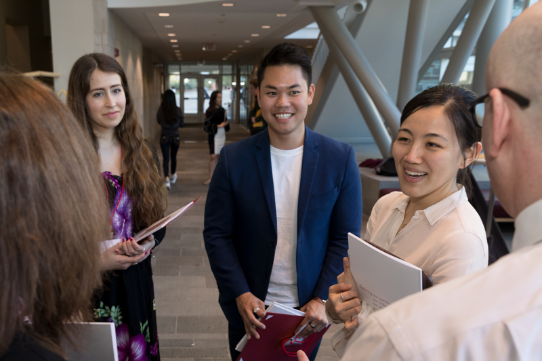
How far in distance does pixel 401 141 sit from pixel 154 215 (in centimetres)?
126

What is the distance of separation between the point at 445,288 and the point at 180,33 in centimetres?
1431

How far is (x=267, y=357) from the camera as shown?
1.73 meters

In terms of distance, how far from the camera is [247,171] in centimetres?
186

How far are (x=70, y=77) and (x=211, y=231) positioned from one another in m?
1.09

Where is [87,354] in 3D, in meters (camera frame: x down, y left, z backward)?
(0.46, 0.48, -1.08)

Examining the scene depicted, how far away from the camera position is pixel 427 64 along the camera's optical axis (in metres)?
11.7

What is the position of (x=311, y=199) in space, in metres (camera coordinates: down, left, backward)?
(0.08, -0.18, -1.81)

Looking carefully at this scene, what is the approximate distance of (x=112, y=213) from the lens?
1938mm

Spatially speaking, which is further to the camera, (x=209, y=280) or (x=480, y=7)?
(x=480, y=7)

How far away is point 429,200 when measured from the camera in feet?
4.66

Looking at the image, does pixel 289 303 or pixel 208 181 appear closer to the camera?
pixel 289 303

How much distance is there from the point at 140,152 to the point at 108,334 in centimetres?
123

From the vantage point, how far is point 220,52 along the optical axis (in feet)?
69.5

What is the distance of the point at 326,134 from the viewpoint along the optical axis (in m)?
14.0

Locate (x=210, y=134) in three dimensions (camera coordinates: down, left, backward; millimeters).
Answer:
(-1031, 1357, -9219)

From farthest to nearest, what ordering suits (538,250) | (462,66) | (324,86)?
(324,86) → (462,66) → (538,250)

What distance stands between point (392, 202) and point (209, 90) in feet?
94.9

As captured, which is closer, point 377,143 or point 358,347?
point 358,347

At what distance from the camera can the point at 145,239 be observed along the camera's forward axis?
6.42 ft

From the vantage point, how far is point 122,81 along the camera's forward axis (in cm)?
219

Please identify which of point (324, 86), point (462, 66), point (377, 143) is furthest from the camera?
point (324, 86)

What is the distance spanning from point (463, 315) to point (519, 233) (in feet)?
0.61
